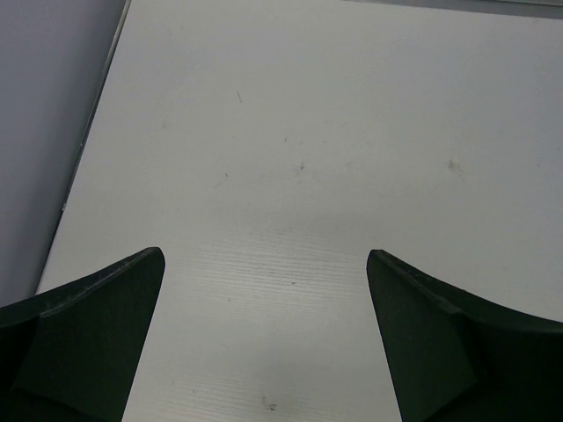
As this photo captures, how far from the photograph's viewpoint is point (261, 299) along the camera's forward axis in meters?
0.389

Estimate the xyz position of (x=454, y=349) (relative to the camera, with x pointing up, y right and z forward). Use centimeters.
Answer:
(-3.1, 4.1, 7.9)

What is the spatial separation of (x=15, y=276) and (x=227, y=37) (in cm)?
42.6

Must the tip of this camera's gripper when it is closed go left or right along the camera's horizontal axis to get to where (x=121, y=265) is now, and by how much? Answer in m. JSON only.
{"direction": "left", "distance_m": 0.048}

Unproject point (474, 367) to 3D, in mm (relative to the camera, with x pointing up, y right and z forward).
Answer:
(-32, 41, 71)

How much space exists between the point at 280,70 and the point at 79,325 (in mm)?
463

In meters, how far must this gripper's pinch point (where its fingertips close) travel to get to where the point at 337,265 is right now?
0.262

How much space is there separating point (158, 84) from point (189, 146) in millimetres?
111

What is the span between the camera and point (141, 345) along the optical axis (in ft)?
0.412

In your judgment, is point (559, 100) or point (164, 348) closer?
point (164, 348)

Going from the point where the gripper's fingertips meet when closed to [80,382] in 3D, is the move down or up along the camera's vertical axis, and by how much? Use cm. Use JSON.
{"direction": "down", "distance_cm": 2.5}

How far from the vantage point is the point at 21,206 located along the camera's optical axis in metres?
0.420

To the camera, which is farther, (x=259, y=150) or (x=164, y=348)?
(x=259, y=150)

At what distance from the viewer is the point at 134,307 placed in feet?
0.385

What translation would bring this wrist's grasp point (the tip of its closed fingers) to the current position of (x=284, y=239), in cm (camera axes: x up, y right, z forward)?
(-1.0, 1.4, 25.9)

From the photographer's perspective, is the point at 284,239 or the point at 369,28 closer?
the point at 284,239

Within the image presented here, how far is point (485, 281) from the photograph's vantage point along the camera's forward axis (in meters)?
0.388

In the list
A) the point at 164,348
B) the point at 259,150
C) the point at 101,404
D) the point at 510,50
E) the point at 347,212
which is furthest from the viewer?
the point at 510,50

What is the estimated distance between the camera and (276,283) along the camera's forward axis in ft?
1.291

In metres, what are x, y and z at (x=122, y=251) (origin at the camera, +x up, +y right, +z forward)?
(-0.042, -0.185, 0.409)

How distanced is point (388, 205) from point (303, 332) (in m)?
0.182

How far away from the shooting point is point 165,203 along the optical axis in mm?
426

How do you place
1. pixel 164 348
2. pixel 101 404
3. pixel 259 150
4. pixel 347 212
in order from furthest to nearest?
pixel 259 150 → pixel 347 212 → pixel 164 348 → pixel 101 404

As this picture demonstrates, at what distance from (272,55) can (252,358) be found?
1.319 feet

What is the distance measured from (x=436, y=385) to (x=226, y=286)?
32.4 cm

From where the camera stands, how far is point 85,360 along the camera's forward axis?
0.088 metres

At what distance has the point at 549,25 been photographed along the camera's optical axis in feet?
1.620
